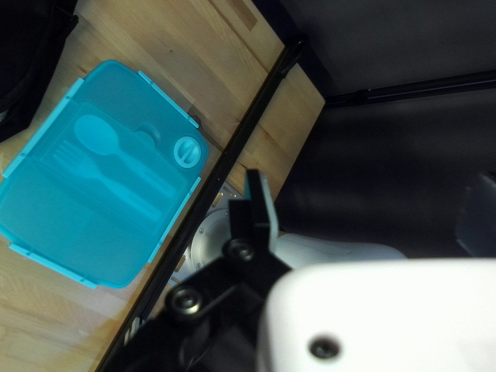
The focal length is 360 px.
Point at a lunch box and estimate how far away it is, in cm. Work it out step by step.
Position in the image: (94, 186)
Endpoints: (39, 263), (171, 99)
Size in the image = sqrt((171 - 39)**2 + (263 - 99)**2) = 211 px
Physical size ~ 24.2 cm
Depth = focal length * physical size / size in the image = 360 * 24.2 / 211 = 41.3 cm
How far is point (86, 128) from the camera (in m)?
0.39
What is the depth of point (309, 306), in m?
0.07
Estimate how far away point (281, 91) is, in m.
0.68
